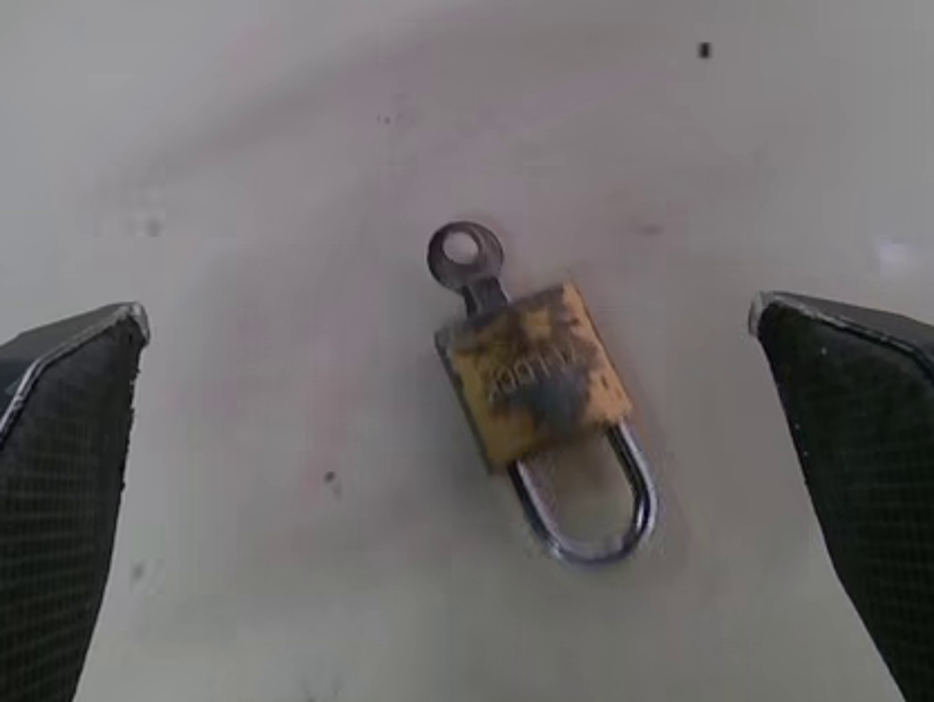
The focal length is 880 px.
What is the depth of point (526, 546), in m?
0.126
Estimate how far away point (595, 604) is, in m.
0.120
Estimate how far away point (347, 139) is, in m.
0.157
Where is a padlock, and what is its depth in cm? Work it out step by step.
Position in the image: (537, 383)
Endpoints: (458, 221), (620, 561)
Apparent size = sqrt((620 - 458)^2 + (561 - 221)^2) = 377 px
Actual size ≈ 5.8 cm
Distance = focal length * actual size / apparent size = 880 * 5.8 / 377 = 13.5 cm
